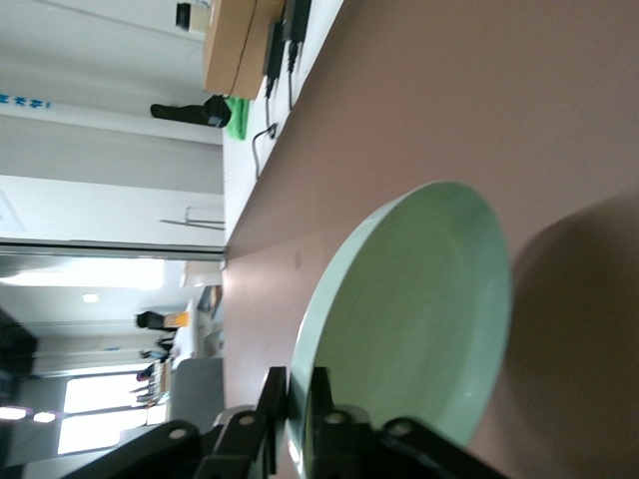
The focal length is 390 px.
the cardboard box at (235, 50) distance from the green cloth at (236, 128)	39.2 cm
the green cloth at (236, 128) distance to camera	138.2 cm
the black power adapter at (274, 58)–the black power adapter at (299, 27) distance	22.0 cm
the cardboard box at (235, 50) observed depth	101.1 cm
